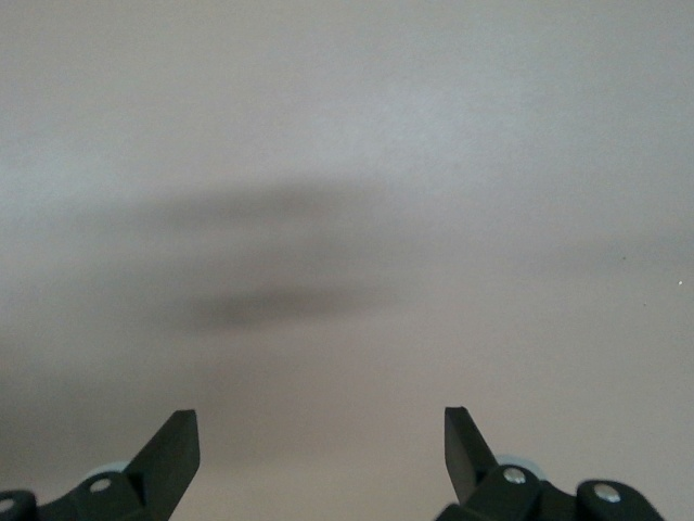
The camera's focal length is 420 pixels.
**From pixel 78,418, how far is pixel 524,220? (Unit: millimetres)**
505 mm

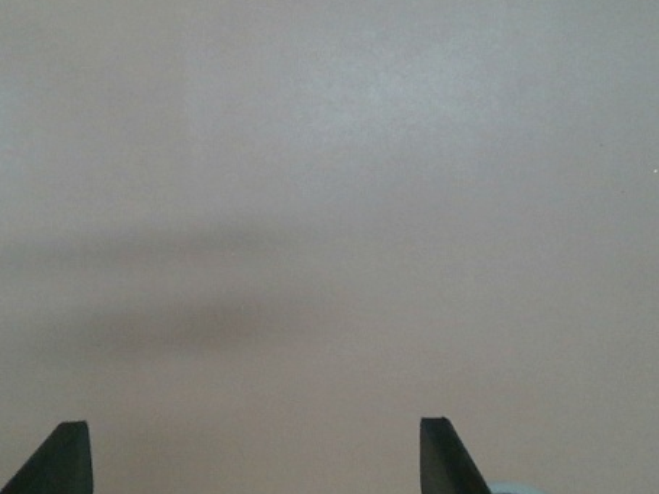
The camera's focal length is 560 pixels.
**From pixel 160,484, how far is pixel 656,206? (Unit: millimetres)**
638 mm

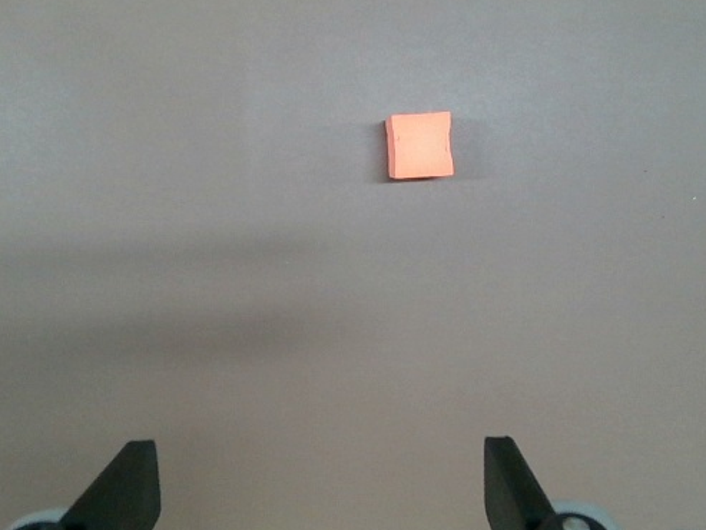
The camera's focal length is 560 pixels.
**From pixel 635,217, how far is pixel 345,262? (Unit: millimetres)**
328 mm

